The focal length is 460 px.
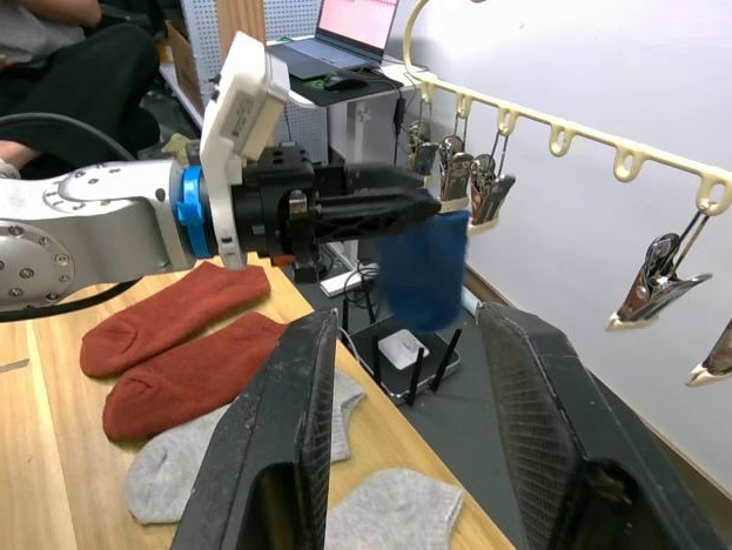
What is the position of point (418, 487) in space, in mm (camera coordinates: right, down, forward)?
(38, 152, 330)

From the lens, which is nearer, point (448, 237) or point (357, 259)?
point (448, 237)

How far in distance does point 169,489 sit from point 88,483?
0.214ft

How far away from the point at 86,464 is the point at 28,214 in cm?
21.7

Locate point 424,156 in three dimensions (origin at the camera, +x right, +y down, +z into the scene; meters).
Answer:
(0.039, -0.078, 0.304)

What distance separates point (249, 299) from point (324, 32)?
1118 mm

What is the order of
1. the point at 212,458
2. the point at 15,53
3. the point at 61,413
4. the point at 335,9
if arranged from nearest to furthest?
the point at 212,458, the point at 61,413, the point at 15,53, the point at 335,9

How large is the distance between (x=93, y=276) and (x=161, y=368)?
0.188 m

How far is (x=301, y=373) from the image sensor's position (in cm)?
7.4

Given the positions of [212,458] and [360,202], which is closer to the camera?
[212,458]

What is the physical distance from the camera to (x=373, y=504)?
12.63 inches

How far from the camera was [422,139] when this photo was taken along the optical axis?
1.052 feet

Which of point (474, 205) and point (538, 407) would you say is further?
point (474, 205)

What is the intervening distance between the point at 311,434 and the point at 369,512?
0.288 m

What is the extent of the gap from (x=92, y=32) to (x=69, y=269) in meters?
1.165

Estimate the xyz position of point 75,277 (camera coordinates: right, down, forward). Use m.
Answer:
(-0.145, 0.001, 0.229)

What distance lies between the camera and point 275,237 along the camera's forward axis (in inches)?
9.56

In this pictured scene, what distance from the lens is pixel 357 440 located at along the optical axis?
365 millimetres

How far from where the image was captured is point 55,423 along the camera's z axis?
36.2 cm

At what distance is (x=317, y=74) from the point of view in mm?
1109

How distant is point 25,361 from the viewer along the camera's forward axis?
1.332 ft

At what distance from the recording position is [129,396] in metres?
0.358

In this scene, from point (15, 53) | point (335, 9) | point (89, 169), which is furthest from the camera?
point (335, 9)
